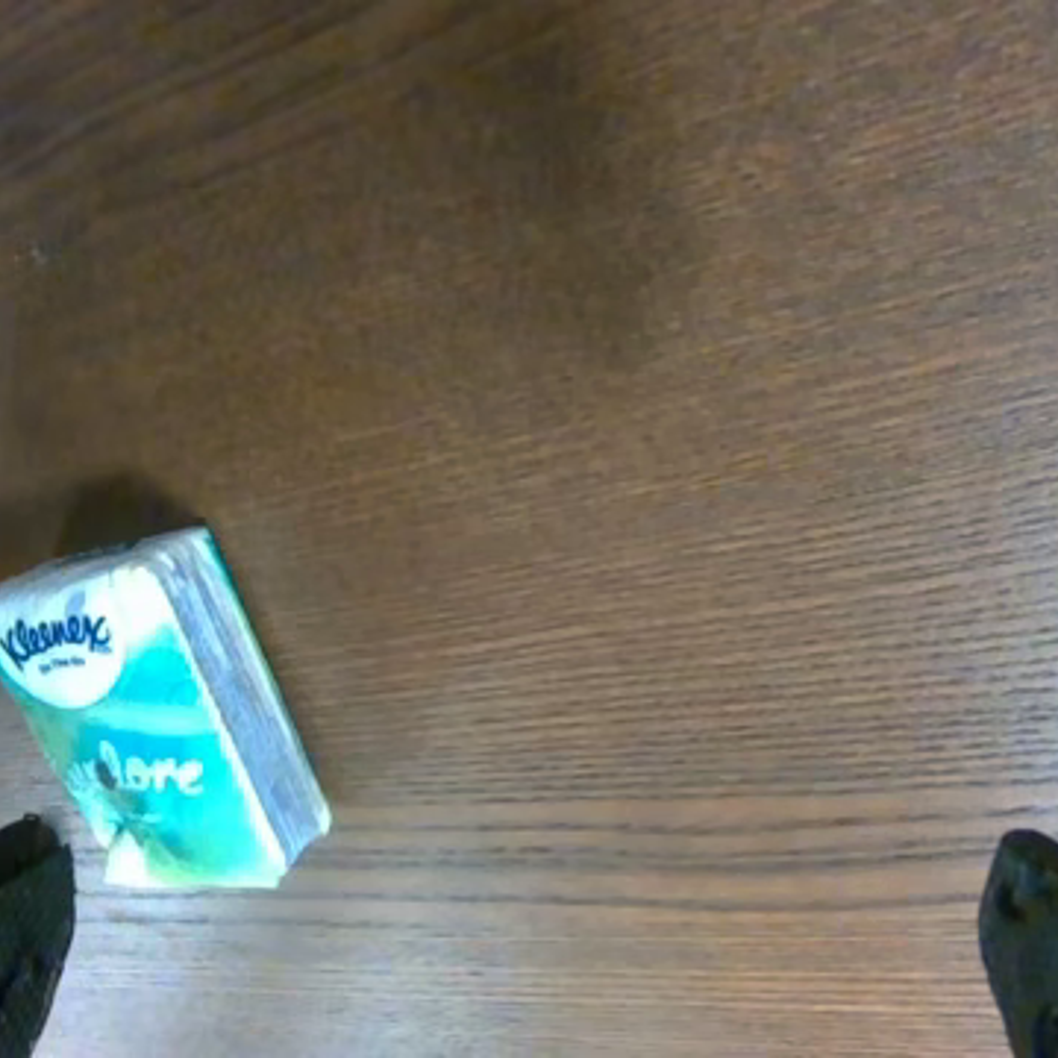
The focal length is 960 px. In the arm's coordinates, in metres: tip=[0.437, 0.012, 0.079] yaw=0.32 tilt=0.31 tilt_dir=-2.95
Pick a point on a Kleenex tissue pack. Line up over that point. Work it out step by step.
Kleenex tissue pack: at (110, 636)
Going straight down, the gripper lands at: (673, 549)
Error right in the image ~ -0.105 m
Error up in the image ~ -0.023 m
Image right, in the arm's axes = (cos(yaw), sin(yaw)) = (cos(0.32), sin(0.32)) = (0.949, 0.315)
Image up, in the arm's axes = (-sin(yaw), cos(yaw)) = (-0.315, 0.949)
Move = error right * image right + error up * image up = -0.105 * (0.949, 0.315) + (-0.023) * (-0.315, 0.949) = (-0.092, -0.055) m
Goal = tip + move = (0.437, 0.012) + (-0.092, -0.055) = (0.345, -0.043) m
Length of the move = sqrt((-0.092)**2 + (-0.055)**2) = 0.107 m
Lined up before moving (within 0.02 m)? 0.107 >= 0.02, so no
